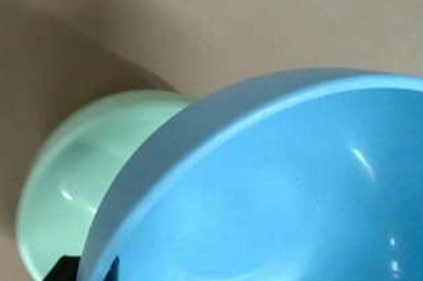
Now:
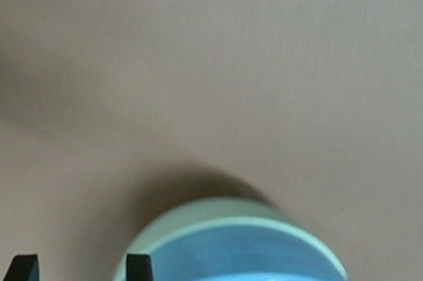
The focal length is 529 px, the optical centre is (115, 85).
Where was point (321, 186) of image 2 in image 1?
[230, 83]
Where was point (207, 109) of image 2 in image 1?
[115, 0]
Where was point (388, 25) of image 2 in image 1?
out of view
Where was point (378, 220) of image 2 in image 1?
hidden
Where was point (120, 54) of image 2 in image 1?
out of view
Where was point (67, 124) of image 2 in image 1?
out of view
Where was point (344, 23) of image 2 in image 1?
out of view
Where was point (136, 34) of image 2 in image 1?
out of view
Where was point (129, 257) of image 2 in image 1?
on the gripper
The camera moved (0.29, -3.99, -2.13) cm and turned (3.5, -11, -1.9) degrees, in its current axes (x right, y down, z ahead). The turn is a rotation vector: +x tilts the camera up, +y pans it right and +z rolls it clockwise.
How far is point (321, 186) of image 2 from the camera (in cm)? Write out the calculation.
Match in image 1: (230, 83)
Lens distortion: small
Without the rotation = (230, 83) rotated by (-3.5, 11, 1.9) degrees = (342, 122)
Shift in y = 122 - 186 = -64 px
Pixels from centre = 122 - 85 = 37 px
Depth = (focal length * move down - pixels from centre * move ahead) / shift = (529 * (-3.99) - 37 * (-2.13)) / (-64) = (-2110.71 - (-78.81)) / (-64) = -2031.9 / (-64) = 31.7 cm
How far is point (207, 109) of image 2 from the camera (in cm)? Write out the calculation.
Match in image 1: (115, 0)
Lens distortion: small
Without the rotation = (115, 0) rotated by (-3.5, 11, 1.9) degrees = (220, 33)
Shift in y = 33 - 109 = -76 px
Pixels from centre = 33 - 85 = -52 px
Depth = (focal length * move down - pixels from centre * move ahead) / shift = (529 * (-3.99) - (-52) * (-2.13)) / (-76) = (-2110.71 - 110.76) / (-76) = -2221.47 / (-76) = 29.2 cm
